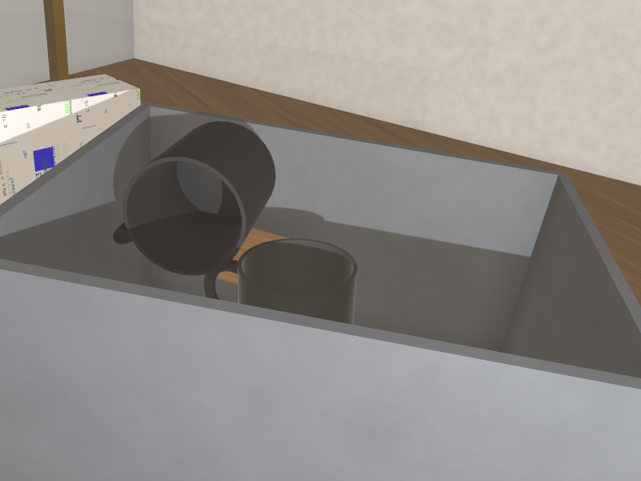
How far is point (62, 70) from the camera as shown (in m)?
1.979

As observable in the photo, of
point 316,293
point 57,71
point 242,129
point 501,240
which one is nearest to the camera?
point 316,293

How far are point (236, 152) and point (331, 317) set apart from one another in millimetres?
146

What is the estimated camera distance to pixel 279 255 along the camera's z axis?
49.3 centimetres

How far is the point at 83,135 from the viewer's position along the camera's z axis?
2.176 ft

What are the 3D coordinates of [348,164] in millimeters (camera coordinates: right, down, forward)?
(27, -71, 586)

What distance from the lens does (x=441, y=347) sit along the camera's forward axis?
319mm

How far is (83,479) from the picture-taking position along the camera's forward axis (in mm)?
402

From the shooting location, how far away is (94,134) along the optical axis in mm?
674

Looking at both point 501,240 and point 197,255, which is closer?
point 197,255

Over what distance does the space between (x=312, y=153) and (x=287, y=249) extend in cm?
12.9

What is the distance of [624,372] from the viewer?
1.198 feet

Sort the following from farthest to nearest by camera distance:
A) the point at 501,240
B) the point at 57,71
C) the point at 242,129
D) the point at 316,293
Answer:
the point at 57,71, the point at 501,240, the point at 242,129, the point at 316,293

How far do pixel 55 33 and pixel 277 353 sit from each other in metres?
1.906

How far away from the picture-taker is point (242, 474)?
14.91 inches

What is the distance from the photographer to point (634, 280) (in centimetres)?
229.2

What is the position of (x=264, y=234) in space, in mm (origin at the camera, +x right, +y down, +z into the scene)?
(-53, -6, 591)

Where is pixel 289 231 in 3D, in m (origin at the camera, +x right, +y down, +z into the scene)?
(-0.031, -0.009, 0.628)

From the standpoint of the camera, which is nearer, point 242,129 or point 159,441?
point 159,441

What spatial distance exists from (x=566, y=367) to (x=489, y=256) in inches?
11.81

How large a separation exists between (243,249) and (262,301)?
153 millimetres

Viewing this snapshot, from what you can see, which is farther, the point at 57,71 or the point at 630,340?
the point at 57,71

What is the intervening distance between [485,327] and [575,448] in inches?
12.57
